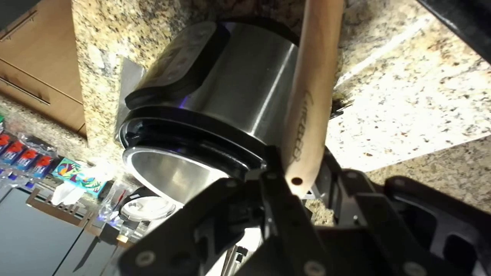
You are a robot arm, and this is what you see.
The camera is 31.0 centimeters above the work surface.
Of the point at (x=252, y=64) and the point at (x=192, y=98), the point at (x=252, y=64) is lower.
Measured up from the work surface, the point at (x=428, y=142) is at 0.0 centimeters.
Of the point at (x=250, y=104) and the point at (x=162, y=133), the point at (x=162, y=133) is higher.
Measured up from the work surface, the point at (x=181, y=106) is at 17.6 centimeters.
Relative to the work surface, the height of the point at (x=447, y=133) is 0.0 centimeters.
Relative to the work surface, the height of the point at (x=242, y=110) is 15.7 centimeters.
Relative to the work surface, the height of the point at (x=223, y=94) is 15.0 centimeters.
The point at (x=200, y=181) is 17.9 centimeters above the work surface.
